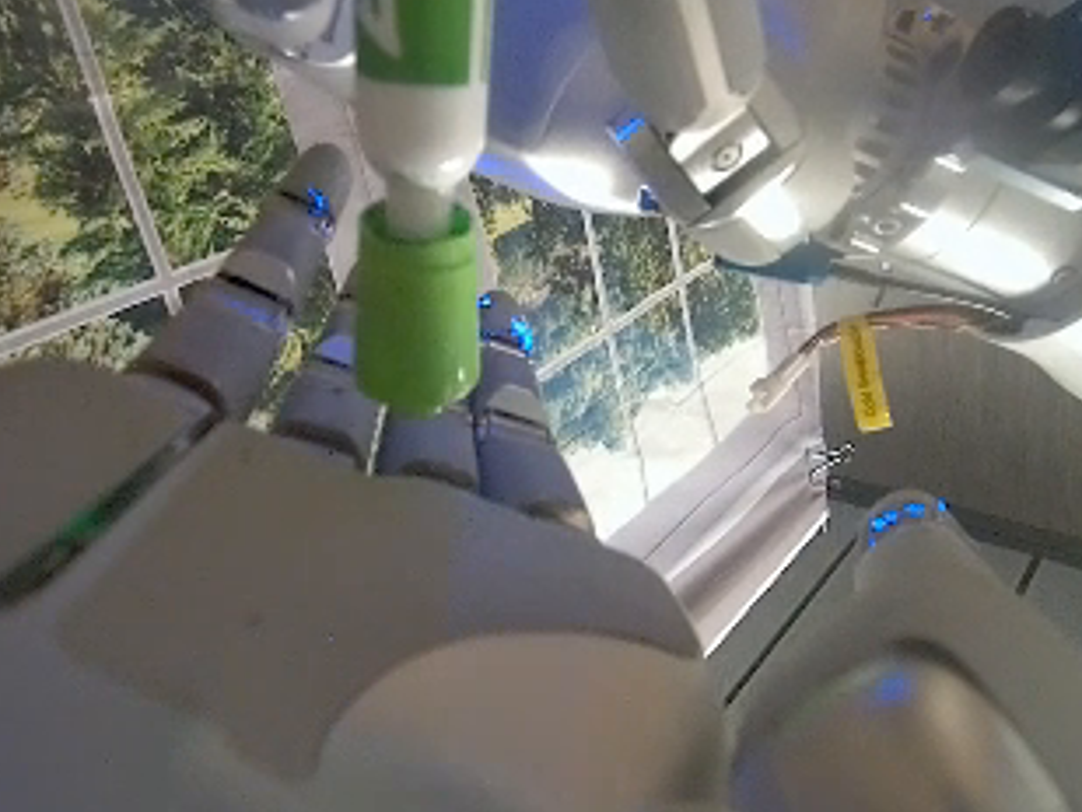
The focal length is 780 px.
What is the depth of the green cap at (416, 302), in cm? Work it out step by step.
Physical size: about 2.2 cm
Edges: (416, 239), (416, 411)
Apparent size = 411 - 239 = 172 px
Distance = focal length * physical size / apparent size = 780 * 2.2 / 172 = 10.0 cm
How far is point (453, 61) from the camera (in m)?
0.086
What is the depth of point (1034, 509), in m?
1.952
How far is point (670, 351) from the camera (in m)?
0.919
